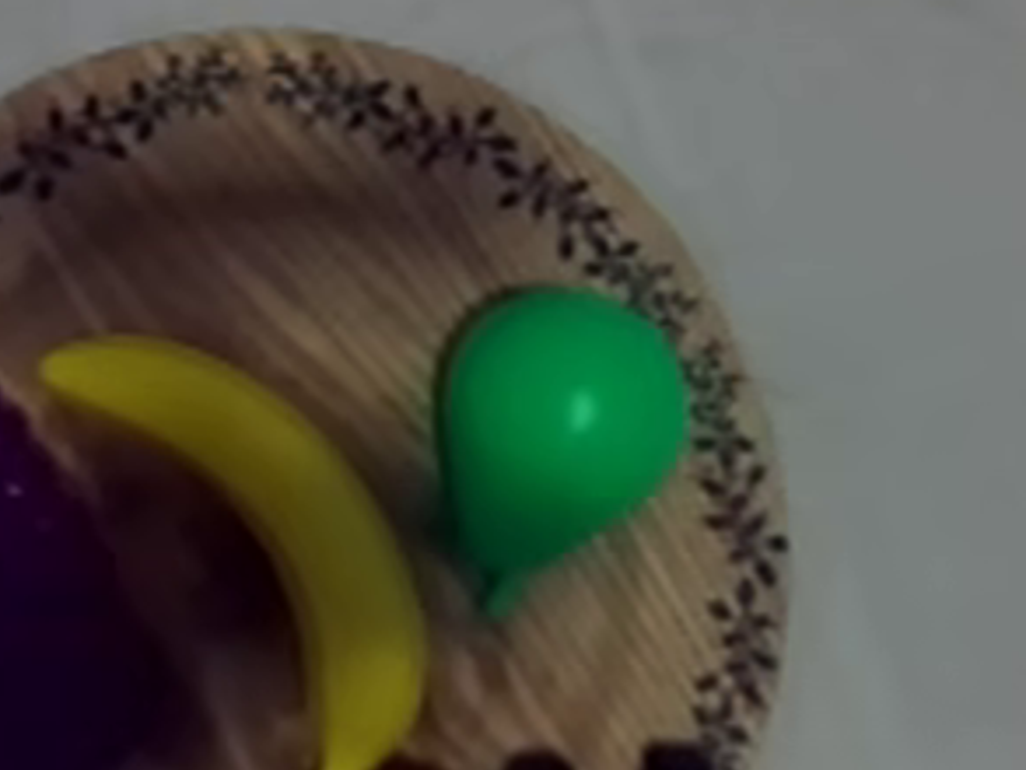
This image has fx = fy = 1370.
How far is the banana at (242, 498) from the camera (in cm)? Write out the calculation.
Physical span ≈ 12.7 cm
Endpoints: (149, 336), (390, 755)
Span in pixels = √((390 - 149)² + (755 - 336)²) = 483 px
Depth = focal length · physical span / span in pixels = 1370 · 12.7 / 483 = 36.0 cm
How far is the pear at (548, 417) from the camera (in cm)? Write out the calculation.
Physical span ≈ 7.5 cm
Endpoints: (440, 501), (662, 330)
Span in pixels = √((662 - 440)² + (501 - 330)²) = 280 px
Depth = focal length · physical span / span in pixels = 1370 · 7.5 / 280 = 36.7 cm
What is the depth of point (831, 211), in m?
0.436
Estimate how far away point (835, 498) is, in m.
0.435
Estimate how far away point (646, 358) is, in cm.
34.8
